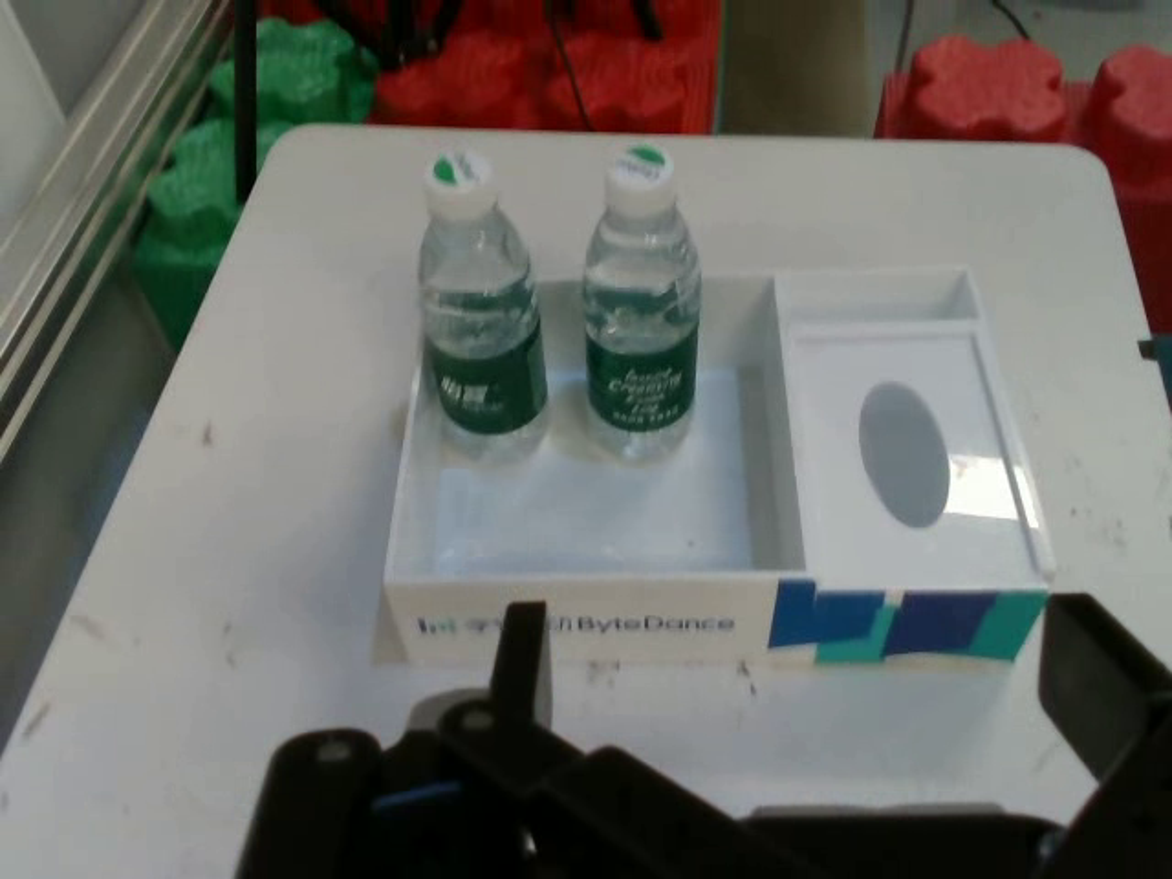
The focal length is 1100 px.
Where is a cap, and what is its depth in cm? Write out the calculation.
Pixel: (641, 178)
Opposite edges: (640, 145), (640, 217)
Size in pixels = 217 - 145 = 72 px
Real size ≈ 3.3 cm
Distance from the camera = focal length * real size / size in pixels = 1100 * 3.3 / 72 = 50.4 cm
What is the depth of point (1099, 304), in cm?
69.1
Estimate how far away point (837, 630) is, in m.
0.52
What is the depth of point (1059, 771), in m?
0.51
